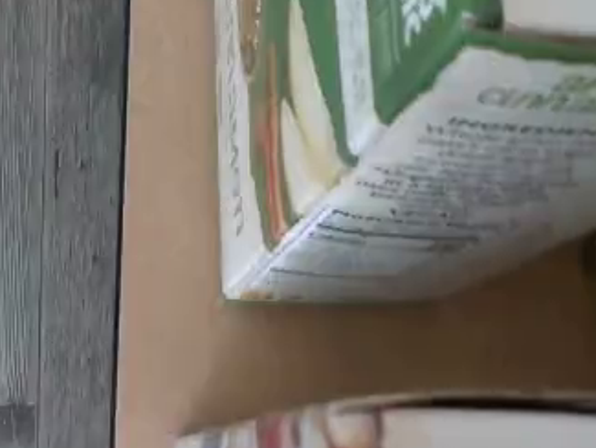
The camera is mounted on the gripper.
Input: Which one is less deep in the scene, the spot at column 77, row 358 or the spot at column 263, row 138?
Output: The spot at column 263, row 138.
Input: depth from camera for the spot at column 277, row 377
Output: Around 315 mm.
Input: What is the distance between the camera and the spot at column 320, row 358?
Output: Around 317 mm.
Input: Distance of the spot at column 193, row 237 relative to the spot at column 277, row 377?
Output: Around 47 mm.
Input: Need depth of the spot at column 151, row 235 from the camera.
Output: Around 320 mm.
